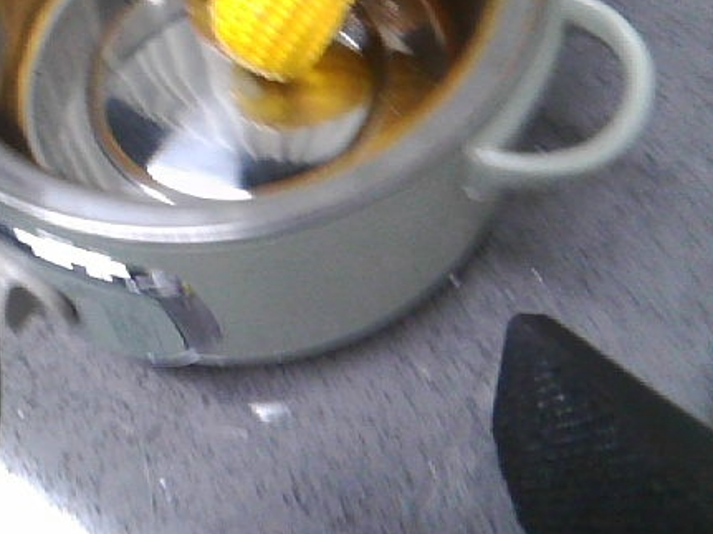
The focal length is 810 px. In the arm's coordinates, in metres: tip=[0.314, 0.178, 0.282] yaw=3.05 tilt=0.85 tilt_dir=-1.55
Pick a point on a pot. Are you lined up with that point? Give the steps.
Pot: at (199, 212)
Spot straight below the gripper: (323, 506)
Gap right in the picture ≈ -0.028 m
Gap up in the picture ≈ 0.067 m
Picture right, in the arm's axes = (cos(yaw), sin(yaw)) = (cos(3.05), sin(3.05)) = (-0.996, 0.091)
Picture up, in the arm's axes = (-sin(yaw), cos(yaw)) = (-0.091, -0.996)
Move = gap right · picture right + gap up · picture up = -0.028 · (-0.996, 0.091) + 0.067 · (-0.091, -0.996) = (0.022, -0.069) m
Target = tip + move = (0.314, 0.178) + (0.022, -0.069) = (0.336, 0.109) m
Length of the move = √(0.022² + (-0.069)²) = 0.072 m
Lined up (within 0.02 m)? 0.072 ≥ 0.02, so no
